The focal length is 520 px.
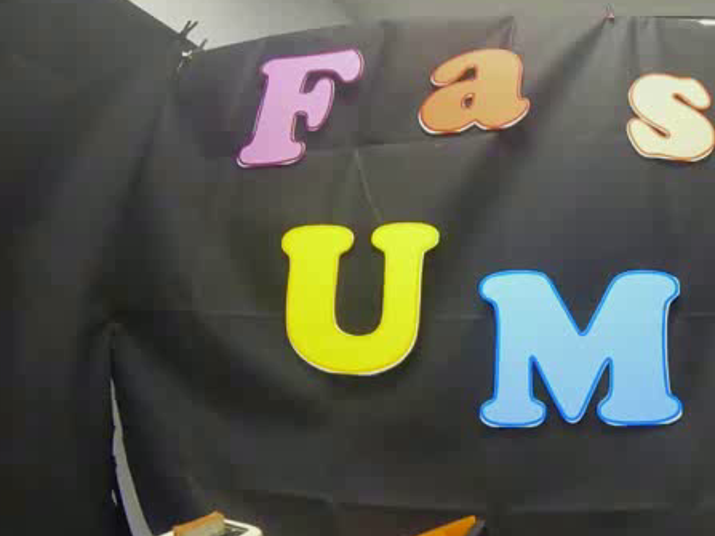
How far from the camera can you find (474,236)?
890 mm

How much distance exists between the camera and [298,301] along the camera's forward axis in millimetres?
1003

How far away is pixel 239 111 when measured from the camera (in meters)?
1.250

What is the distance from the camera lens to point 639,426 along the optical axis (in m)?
0.674

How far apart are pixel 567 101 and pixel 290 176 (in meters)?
0.584

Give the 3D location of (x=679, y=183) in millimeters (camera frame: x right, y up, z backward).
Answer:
(537, 184, -772)

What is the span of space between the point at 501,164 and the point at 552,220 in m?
0.163

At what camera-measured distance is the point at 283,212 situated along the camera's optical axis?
3.555ft

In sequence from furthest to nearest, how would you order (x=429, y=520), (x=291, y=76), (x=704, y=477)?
(x=291, y=76) → (x=429, y=520) → (x=704, y=477)

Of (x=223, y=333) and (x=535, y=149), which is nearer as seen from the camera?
(x=535, y=149)

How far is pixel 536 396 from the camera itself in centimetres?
76.0

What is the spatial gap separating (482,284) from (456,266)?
0.060 meters

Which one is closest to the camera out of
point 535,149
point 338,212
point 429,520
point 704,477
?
point 704,477

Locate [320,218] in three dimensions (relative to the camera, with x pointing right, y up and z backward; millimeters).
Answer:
(-77, 109, -1040)

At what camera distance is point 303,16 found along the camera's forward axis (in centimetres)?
222.6

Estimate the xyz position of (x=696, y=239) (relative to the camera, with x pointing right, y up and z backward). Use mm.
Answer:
(545, 65, -726)

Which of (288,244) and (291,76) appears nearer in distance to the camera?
(288,244)

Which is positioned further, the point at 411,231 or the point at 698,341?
the point at 411,231

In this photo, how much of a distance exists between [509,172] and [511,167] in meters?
0.012

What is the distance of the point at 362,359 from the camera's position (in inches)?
35.91

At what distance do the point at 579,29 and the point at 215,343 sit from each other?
1.068m

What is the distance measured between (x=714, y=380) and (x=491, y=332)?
371mm

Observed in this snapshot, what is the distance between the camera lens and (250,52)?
132.4 cm
